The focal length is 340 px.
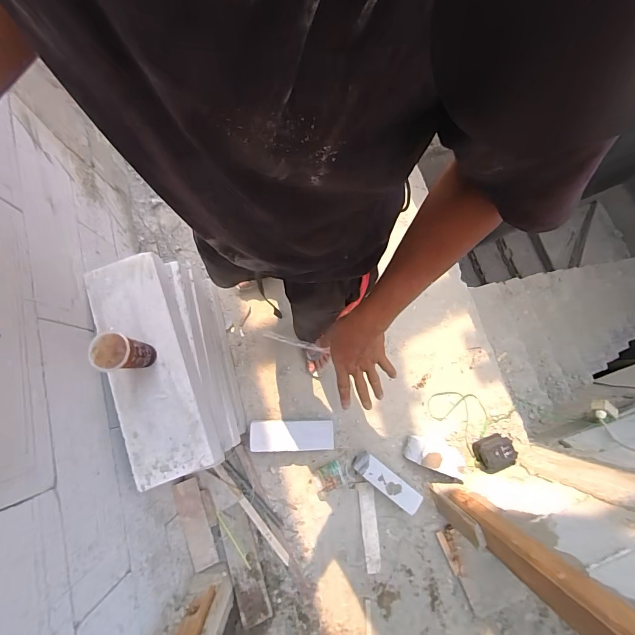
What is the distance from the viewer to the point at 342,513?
4.132 feet

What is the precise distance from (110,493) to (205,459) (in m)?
0.244

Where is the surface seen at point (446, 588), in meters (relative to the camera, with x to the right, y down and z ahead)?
(0.474, 0.995, 1.229)

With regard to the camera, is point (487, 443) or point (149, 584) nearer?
point (149, 584)

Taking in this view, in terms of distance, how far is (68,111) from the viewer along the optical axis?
110.8 centimetres

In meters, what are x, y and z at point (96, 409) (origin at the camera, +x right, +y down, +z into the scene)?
(-0.562, 0.234, 0.851)

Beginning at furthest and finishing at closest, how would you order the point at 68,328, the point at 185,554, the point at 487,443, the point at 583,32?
the point at 487,443 > the point at 185,554 > the point at 68,328 > the point at 583,32

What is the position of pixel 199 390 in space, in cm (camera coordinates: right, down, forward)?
(-31.7, 19.7, 90.1)

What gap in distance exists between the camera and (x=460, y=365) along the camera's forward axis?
138.3 centimetres

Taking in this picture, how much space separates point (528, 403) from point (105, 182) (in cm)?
199.4

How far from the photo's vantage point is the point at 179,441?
0.841 metres

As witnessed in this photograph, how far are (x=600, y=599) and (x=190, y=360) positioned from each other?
97.5 cm

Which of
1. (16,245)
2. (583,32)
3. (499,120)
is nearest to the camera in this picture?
(583,32)

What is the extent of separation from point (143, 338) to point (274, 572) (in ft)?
3.152

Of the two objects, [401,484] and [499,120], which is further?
[401,484]

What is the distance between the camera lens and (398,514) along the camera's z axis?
1253 mm

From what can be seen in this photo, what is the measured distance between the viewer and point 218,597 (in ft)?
3.380

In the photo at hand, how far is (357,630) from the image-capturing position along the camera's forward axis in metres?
1.185

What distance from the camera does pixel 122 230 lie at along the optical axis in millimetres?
1293

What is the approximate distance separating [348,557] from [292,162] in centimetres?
142.5

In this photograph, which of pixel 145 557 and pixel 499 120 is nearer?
pixel 499 120

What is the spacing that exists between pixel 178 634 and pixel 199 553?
0.276 meters

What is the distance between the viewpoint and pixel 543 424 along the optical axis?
152.1cm
